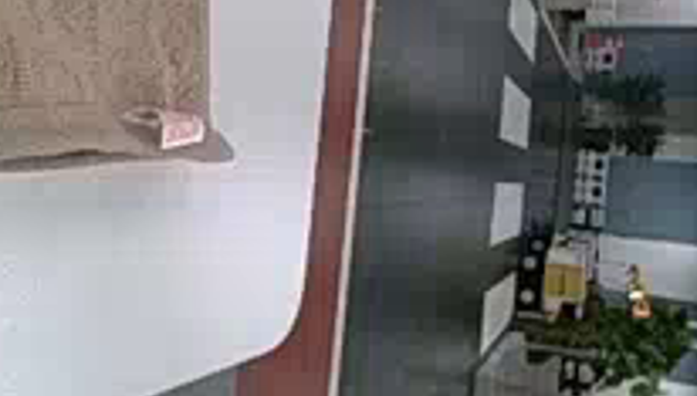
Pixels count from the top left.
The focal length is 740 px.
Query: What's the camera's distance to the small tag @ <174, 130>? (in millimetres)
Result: Roughly 297mm.
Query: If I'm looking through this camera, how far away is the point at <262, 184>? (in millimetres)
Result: Roughly 407mm.
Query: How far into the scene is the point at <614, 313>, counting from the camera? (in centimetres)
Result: Roughly 883.8cm.
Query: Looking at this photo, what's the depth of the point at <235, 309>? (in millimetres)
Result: Roughly 391mm.
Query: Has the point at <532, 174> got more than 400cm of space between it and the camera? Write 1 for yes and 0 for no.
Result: 1
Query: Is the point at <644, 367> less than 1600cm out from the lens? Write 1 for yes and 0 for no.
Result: 1
